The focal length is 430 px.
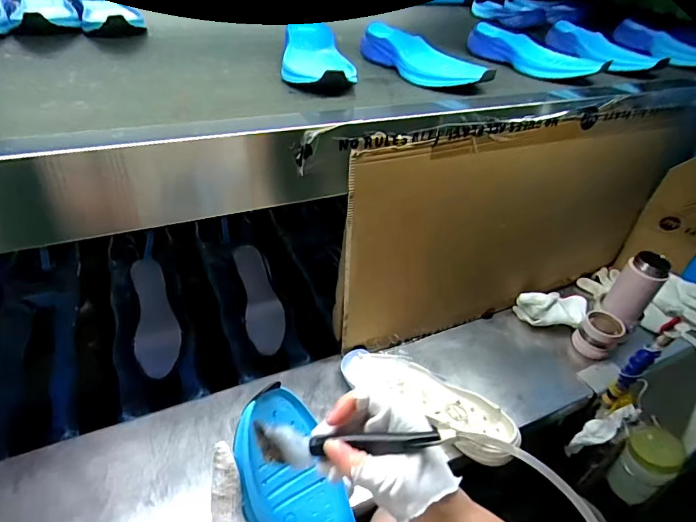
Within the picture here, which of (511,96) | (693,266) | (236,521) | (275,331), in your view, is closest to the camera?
(236,521)

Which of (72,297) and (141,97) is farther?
(72,297)

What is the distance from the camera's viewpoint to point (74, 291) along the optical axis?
0.865 metres

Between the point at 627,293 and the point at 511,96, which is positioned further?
the point at 627,293

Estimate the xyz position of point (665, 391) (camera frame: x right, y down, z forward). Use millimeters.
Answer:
(728, 298, 989)

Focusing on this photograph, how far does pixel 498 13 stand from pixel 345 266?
902mm

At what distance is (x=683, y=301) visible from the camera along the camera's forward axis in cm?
92.1

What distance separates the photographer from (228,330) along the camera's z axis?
2.735 feet

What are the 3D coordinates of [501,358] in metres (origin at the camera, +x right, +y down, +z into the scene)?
(0.298, 0.188, 0.836)

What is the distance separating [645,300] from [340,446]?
0.738 meters

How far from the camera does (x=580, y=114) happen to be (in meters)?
0.652

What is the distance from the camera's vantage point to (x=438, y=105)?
1.873 feet

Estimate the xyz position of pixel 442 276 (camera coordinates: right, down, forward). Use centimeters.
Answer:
(17.4, 2.9, 79.8)

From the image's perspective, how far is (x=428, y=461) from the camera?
0.320m

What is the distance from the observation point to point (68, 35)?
0.717 metres

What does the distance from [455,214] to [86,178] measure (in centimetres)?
69.1

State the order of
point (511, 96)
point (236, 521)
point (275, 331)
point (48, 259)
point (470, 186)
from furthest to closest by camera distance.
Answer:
point (48, 259) → point (275, 331) → point (470, 186) → point (511, 96) → point (236, 521)

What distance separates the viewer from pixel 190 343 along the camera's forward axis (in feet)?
2.644

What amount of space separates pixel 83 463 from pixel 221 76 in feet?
1.853

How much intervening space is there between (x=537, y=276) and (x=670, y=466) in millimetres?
377

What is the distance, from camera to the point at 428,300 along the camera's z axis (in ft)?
2.636

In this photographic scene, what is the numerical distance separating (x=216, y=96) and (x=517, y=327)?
0.703 m

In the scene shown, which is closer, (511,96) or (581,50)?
(511,96)
